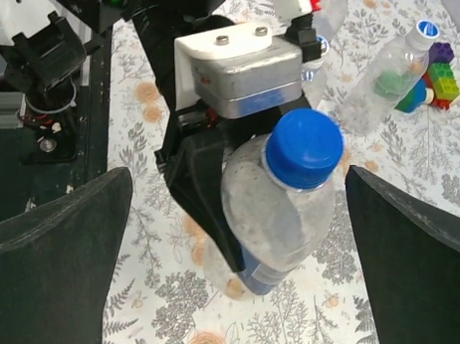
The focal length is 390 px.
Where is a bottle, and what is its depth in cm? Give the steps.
Location: (399, 64)
Edges: (370, 62), (407, 92)
Span in the image = √((407 - 370)² + (92 - 62)²) = 48 px
Physical span ≈ 6.4 cm
Distance from the camera = focal length · physical span / span in the image = 390 · 6.4 / 48 = 52.0 cm
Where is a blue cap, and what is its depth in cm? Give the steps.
Location: (305, 146)
Edges: (287, 184), (322, 114)
Span in the image = √((322 - 287)² + (184 - 114)²) = 78 px
Physical span ≈ 3.2 cm
Distance from the camera = focal length · physical span / span in the image = 390 · 3.2 / 78 = 16.0 cm
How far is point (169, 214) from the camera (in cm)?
49.8
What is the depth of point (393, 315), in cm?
10.4
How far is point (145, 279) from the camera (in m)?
0.451
